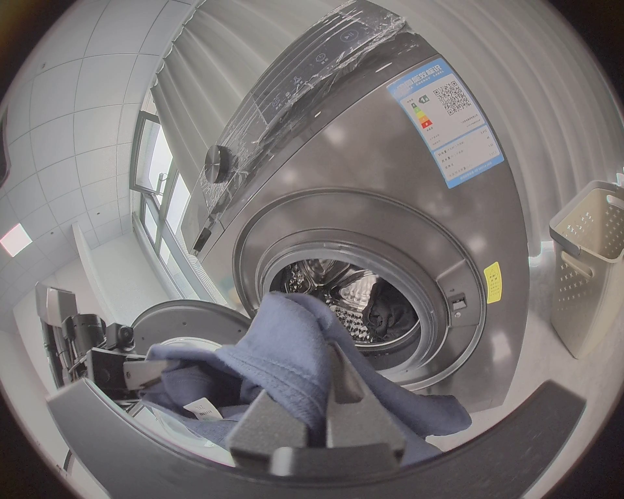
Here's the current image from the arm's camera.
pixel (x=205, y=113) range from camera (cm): 75.0
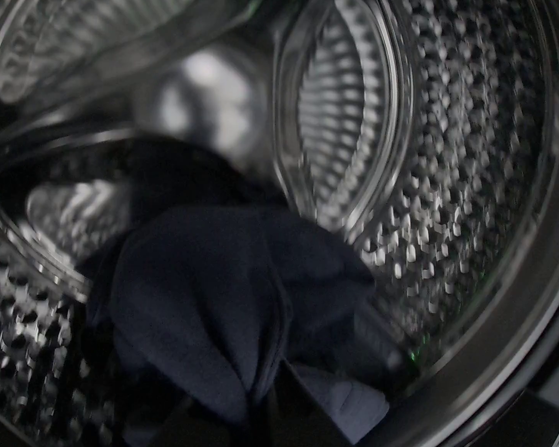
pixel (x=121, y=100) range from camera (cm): 10.0
